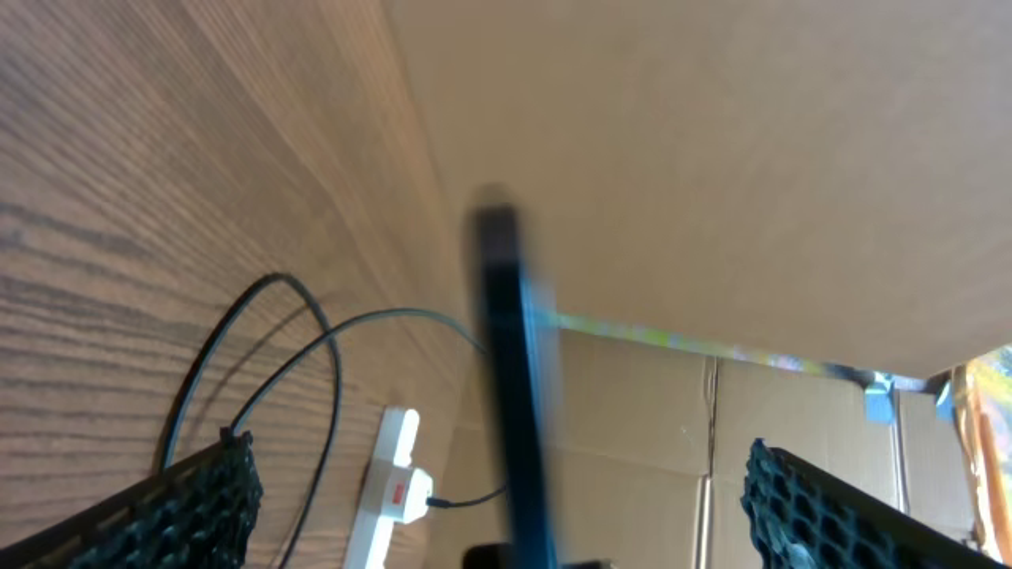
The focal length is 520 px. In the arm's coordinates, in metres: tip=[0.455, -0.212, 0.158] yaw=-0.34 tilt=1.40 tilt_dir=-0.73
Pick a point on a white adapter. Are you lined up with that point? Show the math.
White adapter: pixel (399, 484)
Going straight down, the gripper lands: left of the image
Error right in the image ~ 0.127 m
Error up in the image ~ -0.400 m
Image right, in the arm's axes = (cos(yaw), sin(yaw)) = (cos(-0.34), sin(-0.34)) = (0.943, -0.333)
Image up, in the arm's axes = (-sin(yaw), cos(yaw)) = (0.333, 0.943)
Move = error right * image right + error up * image up = 0.127 * (0.943, -0.333) + (-0.400) * (0.333, 0.943) = (-0.013, -0.419) m
Target = tip + move = (0.455, -0.212) + (-0.013, -0.419) = (0.442, -0.631) m
Distance to move = sqrt((-0.013)**2 + (-0.419)**2) = 0.419 m
Lined up (within 0.02 m)? 0.419 >= 0.02, so no
